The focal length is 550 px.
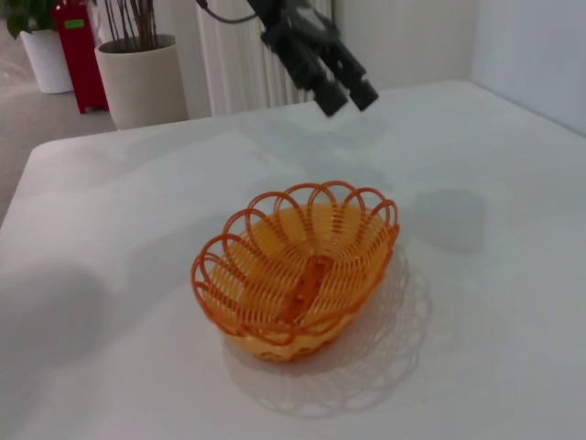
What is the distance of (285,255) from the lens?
0.424 meters

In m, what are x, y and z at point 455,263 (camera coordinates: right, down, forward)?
(0.117, 0.032, 0.415)

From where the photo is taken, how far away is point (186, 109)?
6.670ft

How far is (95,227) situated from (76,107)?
87.18 inches

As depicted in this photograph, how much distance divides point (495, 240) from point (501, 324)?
0.101 meters

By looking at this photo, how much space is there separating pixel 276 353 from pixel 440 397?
3.74 inches

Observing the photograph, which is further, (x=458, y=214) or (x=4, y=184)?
(x=4, y=184)

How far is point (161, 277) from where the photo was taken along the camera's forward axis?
1.402ft

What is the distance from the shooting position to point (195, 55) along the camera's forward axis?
1743 mm

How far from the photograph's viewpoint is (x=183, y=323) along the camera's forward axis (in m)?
0.378

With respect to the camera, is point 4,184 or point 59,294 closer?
point 59,294

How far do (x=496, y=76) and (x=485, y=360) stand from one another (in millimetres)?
505

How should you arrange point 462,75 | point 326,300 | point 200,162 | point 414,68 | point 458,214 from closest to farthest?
point 326,300 < point 458,214 < point 200,162 < point 462,75 < point 414,68

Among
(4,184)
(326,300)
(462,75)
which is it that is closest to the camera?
(326,300)

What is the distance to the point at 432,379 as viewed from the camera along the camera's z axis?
1.044ft

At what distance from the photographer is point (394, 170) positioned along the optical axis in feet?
1.844

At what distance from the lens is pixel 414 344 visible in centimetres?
34.4

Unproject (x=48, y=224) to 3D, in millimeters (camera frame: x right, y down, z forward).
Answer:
(-231, 3, 517)

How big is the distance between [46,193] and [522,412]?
486 mm

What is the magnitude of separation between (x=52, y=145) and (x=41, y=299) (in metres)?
0.340

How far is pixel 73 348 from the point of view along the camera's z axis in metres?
0.365

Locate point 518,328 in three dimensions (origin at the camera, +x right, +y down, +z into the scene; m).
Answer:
(0.137, 0.067, 0.350)

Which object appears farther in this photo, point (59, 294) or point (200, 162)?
point (200, 162)
